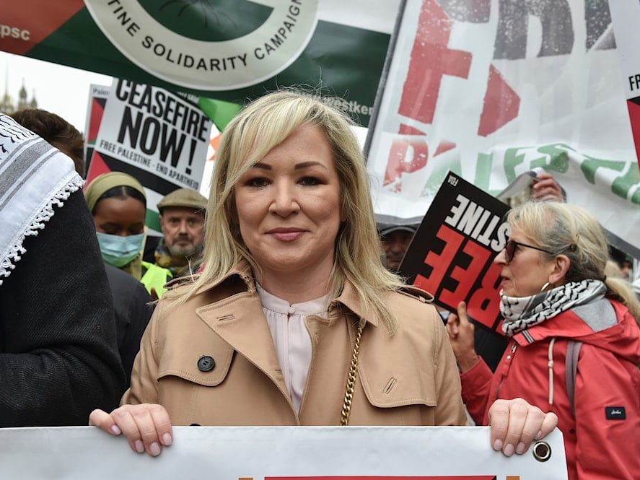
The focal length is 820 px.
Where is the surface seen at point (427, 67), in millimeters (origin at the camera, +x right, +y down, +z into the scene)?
(558, -895, 4262)

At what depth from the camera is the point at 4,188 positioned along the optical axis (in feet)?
5.56

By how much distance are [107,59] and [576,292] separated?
243 cm

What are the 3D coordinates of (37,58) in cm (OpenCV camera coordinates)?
(-135, -86, 394)

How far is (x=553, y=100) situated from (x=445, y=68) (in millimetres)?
573

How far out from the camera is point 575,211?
3614 millimetres

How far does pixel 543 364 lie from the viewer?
10.4 ft

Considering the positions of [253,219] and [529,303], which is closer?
[253,219]

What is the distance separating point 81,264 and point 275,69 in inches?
104

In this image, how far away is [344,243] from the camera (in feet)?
7.49

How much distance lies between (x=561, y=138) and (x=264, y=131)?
97.6 inches

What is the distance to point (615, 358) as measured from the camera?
10.2ft

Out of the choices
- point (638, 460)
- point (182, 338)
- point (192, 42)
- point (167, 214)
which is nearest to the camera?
point (182, 338)

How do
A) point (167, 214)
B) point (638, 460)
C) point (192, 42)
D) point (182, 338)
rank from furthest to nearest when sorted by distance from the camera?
point (167, 214) > point (192, 42) > point (638, 460) > point (182, 338)

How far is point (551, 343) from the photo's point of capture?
3193 mm

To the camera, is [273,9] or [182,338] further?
[273,9]

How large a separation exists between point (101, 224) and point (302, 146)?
250 centimetres

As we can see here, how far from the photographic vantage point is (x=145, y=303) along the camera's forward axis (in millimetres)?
3467

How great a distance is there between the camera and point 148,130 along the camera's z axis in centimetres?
571

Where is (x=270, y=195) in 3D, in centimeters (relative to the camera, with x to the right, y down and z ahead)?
(-12, -11, 206)

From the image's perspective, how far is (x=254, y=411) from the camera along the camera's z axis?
1.96 meters

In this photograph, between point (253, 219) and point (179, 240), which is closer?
point (253, 219)

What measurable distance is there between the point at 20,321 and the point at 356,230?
0.94 m
